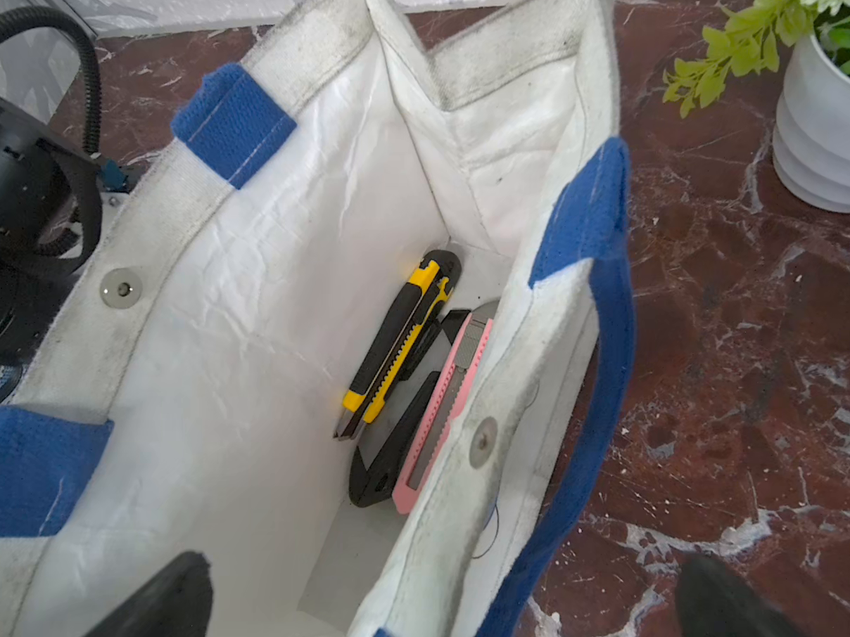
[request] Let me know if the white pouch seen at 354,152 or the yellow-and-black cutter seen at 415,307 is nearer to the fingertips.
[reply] The white pouch.
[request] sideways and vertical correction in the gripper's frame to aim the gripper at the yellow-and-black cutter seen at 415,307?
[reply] 0.8 inches to the left, 3.0 inches down.
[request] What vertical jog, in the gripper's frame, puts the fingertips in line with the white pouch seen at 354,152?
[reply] 1.7 inches up.
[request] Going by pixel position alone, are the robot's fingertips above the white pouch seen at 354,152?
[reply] No.
